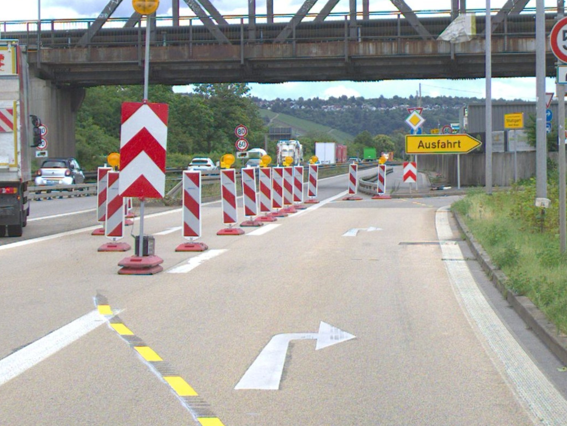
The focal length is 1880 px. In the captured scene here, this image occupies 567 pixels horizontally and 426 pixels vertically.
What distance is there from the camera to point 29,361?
1401cm

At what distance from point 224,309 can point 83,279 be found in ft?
14.5

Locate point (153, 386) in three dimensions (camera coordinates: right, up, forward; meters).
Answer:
(-0.86, -1.14, 12.49)

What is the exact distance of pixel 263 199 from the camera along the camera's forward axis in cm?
4080

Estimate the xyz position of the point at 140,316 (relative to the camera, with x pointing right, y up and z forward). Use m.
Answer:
(-1.35, -0.97, 17.75)

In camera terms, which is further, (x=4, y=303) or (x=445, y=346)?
(x=4, y=303)

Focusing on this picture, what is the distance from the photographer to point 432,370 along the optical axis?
13532mm

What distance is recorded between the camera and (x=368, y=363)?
14.1m

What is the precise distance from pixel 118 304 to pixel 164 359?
190 inches

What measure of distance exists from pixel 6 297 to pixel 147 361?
6.03 metres

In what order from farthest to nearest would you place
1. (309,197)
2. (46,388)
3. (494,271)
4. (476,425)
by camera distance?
(309,197)
(494,271)
(46,388)
(476,425)

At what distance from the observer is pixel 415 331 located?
54.1 feet

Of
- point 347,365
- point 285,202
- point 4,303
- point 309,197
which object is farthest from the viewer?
point 309,197

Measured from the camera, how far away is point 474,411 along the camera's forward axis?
11386mm

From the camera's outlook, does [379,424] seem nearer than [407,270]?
Yes

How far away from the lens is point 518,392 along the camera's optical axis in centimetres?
1221

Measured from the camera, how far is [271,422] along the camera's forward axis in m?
10.9

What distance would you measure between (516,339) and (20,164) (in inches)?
719

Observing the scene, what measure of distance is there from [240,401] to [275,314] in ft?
20.7

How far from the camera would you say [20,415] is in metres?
11.0

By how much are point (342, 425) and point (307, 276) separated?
43.4 ft

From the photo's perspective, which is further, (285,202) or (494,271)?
(285,202)

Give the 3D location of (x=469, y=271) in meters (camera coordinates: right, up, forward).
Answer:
(2.48, -0.77, 25.03)
